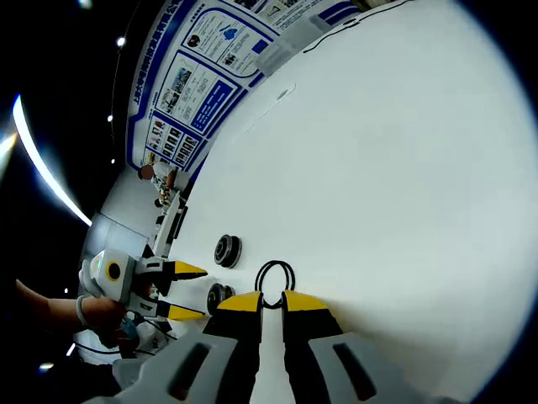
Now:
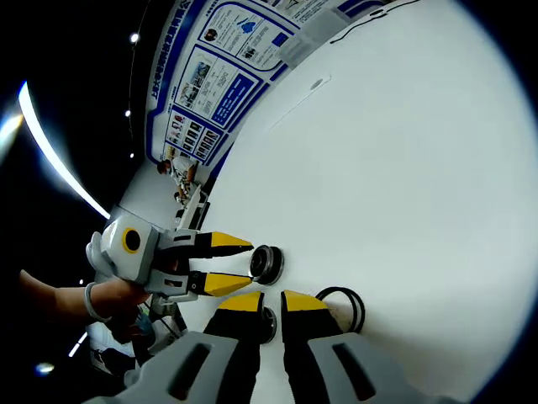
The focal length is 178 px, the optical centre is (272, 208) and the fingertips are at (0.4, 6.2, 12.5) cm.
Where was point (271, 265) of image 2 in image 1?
[230, 250]
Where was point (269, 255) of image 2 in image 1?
[229, 242]
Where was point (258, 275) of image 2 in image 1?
[220, 259]
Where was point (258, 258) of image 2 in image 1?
[220, 245]
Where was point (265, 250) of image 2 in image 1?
[226, 238]
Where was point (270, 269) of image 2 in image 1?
[229, 253]
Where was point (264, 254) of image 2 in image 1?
[225, 241]
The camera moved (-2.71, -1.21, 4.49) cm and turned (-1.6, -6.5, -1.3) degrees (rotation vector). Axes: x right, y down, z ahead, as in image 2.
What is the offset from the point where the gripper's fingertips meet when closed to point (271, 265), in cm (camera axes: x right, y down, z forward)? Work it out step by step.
Match in image 1: (230, 250)
Lens distortion: small
With the camera's turn undone = (230, 250) rotated by (1.6, 6.5, 1.3) degrees = (250, 243)
Parallax in y = 243 - 265 = -22 px
Pixels from centre = 243 - 208 = 35 px
Depth = (focal length * move down - pixels from centre * move ahead) / parallax = (178 * (-1.21) - 35 * 4.49) / (-22) = (-215.38 - 157.15) / (-22) = -372.53 / (-22) = 16.9 cm
Right of the camera ~ -0.1 cm
Down from the camera ~ 5.7 cm
From the fingertips = (right, down, depth) - fingertips = (-0.1, 5.7, 16.9) - (0.4, 6.2, 12.5) = (-0.5, -0.5, 4.4) cm
Would the fingertips close on that exact spot? no
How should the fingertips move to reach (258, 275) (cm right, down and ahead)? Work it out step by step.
Match in image 1: (220, 259)
Lens distortion: small
With the camera's turn undone = (220, 259) rotated by (1.6, 6.5, 1.3) degrees = (241, 251)
Parallax in y = 251 - 275 = -24 px
Pixels from centre = 251 - 208 = 43 px
Depth = (focal length * move down - pixels from centre * move ahead) / parallax = (178 * (-1.21) - 43 * 4.49) / (-24) = (-215.38 - 193.07) / (-24) = -408.45 / (-24) = 17.0 cm
Right of the camera ~ -1.4 cm
Down from the camera ~ 6.8 cm
From the fingertips = (right, down, depth) - fingertips = (-1.4, 6.8, 17.0) - (0.4, 6.2, 12.5) = (-1.8, 0.6, 4.5) cm
Would the fingertips close on that exact spot? no
